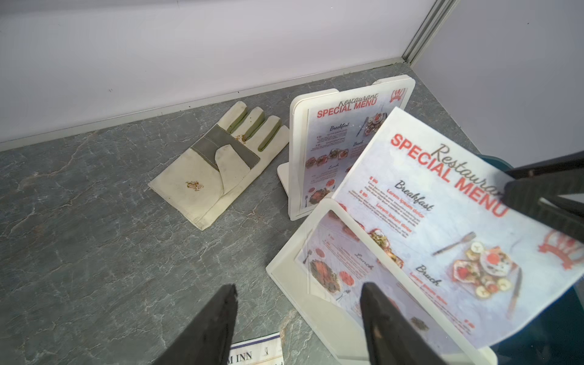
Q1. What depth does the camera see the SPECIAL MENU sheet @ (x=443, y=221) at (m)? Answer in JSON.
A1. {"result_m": 0.133}

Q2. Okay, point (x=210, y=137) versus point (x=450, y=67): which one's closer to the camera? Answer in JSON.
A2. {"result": "point (x=210, y=137)"}

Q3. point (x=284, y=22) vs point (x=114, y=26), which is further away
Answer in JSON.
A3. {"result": "point (x=284, y=22)"}

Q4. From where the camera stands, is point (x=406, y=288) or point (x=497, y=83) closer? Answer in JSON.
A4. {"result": "point (x=406, y=288)"}

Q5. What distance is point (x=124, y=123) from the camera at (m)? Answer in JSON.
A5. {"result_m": 0.405}

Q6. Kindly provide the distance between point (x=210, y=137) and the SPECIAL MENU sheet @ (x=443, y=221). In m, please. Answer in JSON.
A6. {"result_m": 0.401}

